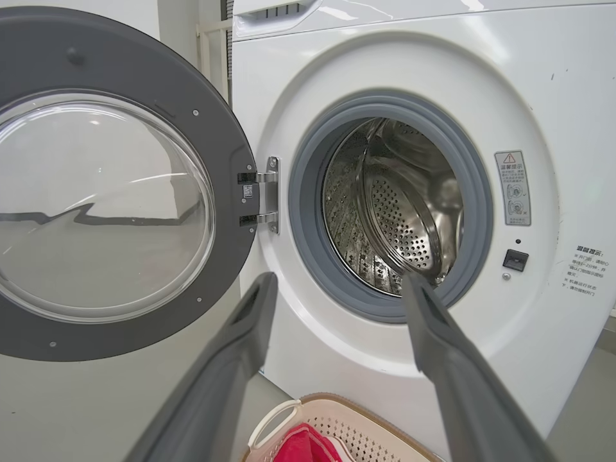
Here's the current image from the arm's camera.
1. Which is closer: point (155, 140), point (534, 185)?
Point (534, 185)
2. Depth check: which is nearer the camera, point (471, 99) or point (362, 97)?
Point (471, 99)
3. Depth to point (352, 32), please. No need to be exact.
419 millimetres
4. How far is point (375, 394) from me, looking through this camera? No need to be exact.
506 millimetres
